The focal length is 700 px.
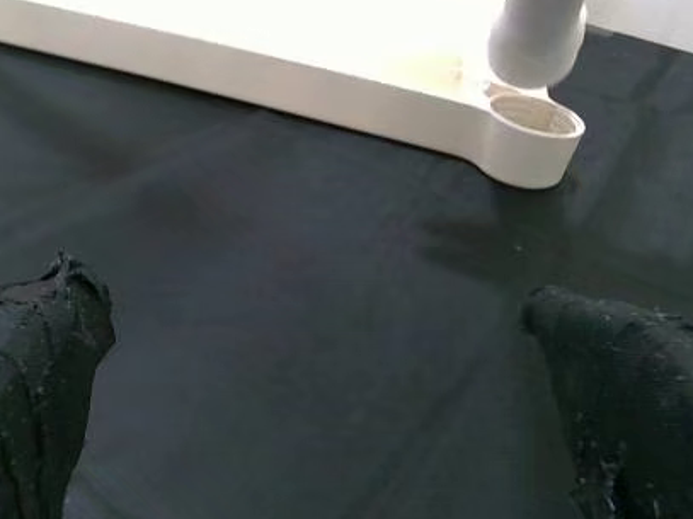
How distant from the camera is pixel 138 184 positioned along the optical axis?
33.3 cm

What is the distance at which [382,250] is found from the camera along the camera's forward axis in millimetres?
321

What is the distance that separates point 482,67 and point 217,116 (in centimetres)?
18.1

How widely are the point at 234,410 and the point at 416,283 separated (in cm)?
10.8

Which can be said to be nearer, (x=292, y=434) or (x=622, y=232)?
(x=292, y=434)

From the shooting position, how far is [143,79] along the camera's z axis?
431 mm

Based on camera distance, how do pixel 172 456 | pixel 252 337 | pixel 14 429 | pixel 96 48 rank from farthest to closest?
pixel 96 48 → pixel 252 337 → pixel 172 456 → pixel 14 429

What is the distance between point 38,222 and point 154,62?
0.542ft

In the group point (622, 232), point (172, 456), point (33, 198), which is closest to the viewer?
point (172, 456)

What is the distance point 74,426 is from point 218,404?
0.15 meters

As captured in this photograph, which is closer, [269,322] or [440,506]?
[440,506]

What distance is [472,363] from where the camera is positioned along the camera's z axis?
0.27 metres

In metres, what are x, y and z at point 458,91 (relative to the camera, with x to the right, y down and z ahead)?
(0.066, -0.100, 0.407)

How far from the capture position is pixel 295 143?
391mm

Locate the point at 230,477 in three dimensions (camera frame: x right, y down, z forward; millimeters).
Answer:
(-35, 66, 210)

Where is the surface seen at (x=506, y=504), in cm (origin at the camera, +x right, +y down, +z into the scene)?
(4.8, 7.4, 21.9)

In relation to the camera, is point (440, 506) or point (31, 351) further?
point (440, 506)

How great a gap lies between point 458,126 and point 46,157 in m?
0.23

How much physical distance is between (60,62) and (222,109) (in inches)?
4.81

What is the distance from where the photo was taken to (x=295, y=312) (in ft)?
0.91

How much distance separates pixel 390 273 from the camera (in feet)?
1.01

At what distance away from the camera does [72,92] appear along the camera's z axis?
401mm

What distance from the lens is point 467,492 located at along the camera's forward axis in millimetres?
220
